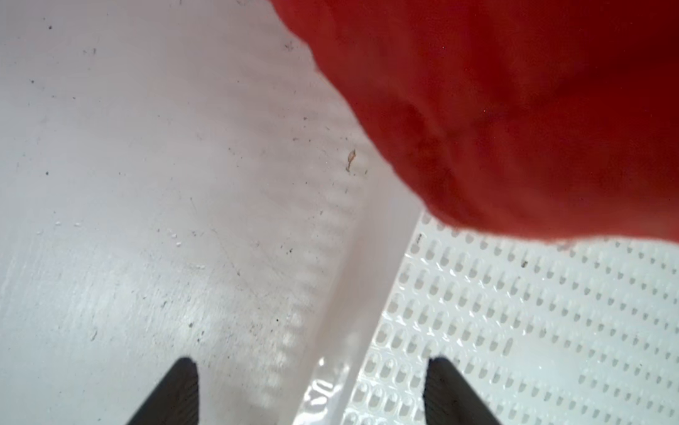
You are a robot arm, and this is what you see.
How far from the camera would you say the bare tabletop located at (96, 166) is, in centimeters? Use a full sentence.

The distance from the camera to the bare tabletop located at (96, 166) is 18.7 centimeters.

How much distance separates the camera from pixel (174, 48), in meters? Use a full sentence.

The distance between the lens and pixel (174, 48) is 0.186 meters.

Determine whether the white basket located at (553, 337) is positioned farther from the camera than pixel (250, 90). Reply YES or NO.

YES

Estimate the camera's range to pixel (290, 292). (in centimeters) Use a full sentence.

The camera sees pixel (290, 292) at a depth of 22.3 centimeters.

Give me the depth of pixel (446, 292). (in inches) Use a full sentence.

Measured from the camera, pixel (446, 292) is 9.7 inches away.

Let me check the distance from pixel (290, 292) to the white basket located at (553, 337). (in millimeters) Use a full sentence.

Going straight from pixel (290, 292) to the white basket located at (553, 337) covers 162 millimeters.

